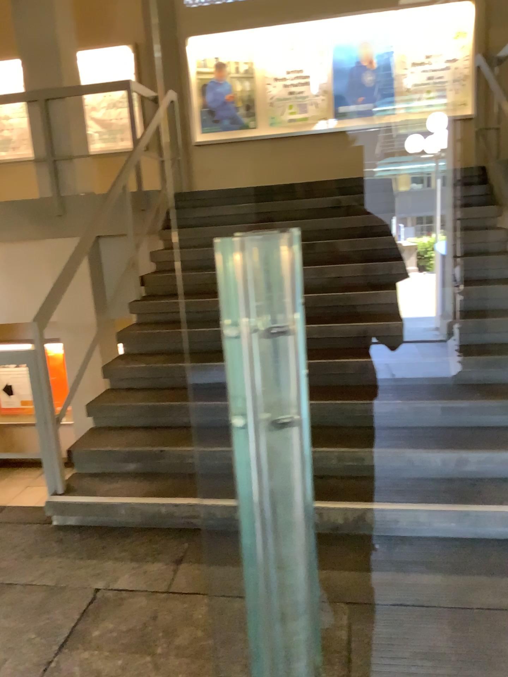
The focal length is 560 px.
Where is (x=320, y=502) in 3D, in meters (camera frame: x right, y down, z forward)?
(0.33, 0.84, 2.76)

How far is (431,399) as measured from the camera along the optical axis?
125 inches

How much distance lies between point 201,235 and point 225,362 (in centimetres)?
359

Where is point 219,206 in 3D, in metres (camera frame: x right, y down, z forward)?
(-0.29, -1.09, 4.92)

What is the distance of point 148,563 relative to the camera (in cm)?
261

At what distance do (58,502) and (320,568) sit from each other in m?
1.38

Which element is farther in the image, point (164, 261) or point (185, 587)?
point (164, 261)

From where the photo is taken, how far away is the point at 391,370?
335cm

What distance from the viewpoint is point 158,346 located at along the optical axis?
3.83 meters

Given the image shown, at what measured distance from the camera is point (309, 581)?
0.84m

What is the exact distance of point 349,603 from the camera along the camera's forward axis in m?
2.24

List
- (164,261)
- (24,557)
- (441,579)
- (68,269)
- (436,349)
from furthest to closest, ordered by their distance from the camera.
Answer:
(164,261), (436,349), (68,269), (24,557), (441,579)

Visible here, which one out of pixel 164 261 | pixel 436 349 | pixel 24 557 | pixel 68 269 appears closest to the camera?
pixel 24 557

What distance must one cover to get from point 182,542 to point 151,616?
0.52m

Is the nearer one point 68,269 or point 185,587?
point 185,587

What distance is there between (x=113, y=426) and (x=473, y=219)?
3.16 meters

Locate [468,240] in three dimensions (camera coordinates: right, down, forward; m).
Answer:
(1.63, -0.68, 4.24)

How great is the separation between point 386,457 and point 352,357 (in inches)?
55.3

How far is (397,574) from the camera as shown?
2.40 m

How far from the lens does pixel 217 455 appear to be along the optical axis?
3018 mm

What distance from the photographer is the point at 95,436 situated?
3.33 meters

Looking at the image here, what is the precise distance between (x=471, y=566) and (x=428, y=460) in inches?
22.7

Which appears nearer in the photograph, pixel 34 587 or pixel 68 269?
pixel 34 587
